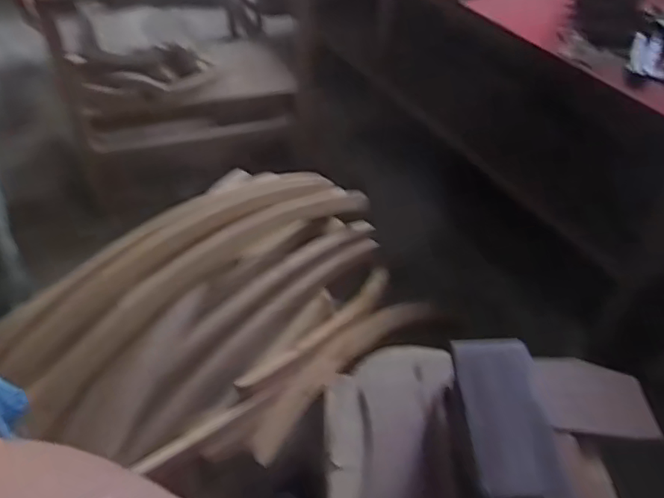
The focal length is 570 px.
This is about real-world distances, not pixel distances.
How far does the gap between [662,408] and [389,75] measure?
141.2 cm

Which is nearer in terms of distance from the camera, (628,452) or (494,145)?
(628,452)

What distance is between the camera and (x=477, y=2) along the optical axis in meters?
1.658

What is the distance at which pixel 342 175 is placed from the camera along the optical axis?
7.512 feet

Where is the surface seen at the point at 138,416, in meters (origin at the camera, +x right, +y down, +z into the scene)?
(-0.296, 0.257, 0.867)

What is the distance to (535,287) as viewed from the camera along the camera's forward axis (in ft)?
6.218

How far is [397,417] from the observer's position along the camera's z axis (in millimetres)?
955

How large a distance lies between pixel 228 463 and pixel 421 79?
1512 millimetres

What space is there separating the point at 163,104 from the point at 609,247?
1434 mm

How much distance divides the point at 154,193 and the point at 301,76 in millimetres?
647

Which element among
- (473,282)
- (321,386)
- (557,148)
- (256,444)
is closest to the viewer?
(256,444)

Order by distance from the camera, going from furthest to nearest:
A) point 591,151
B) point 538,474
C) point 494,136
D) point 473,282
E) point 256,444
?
1. point 473,282
2. point 494,136
3. point 591,151
4. point 256,444
5. point 538,474

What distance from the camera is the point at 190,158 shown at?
1.967m

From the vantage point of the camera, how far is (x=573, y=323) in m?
1.803

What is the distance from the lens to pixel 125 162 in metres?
1.848

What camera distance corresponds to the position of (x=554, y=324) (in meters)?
1.875

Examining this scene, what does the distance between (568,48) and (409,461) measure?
3.449 feet

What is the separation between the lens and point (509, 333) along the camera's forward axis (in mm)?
2040

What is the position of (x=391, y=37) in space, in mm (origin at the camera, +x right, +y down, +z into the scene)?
(216, -774, 2067)

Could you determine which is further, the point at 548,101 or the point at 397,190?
the point at 397,190

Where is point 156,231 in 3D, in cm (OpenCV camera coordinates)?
(-30.3, -3.0, 97.5)

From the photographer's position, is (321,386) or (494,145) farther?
(494,145)

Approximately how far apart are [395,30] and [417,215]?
0.699 metres
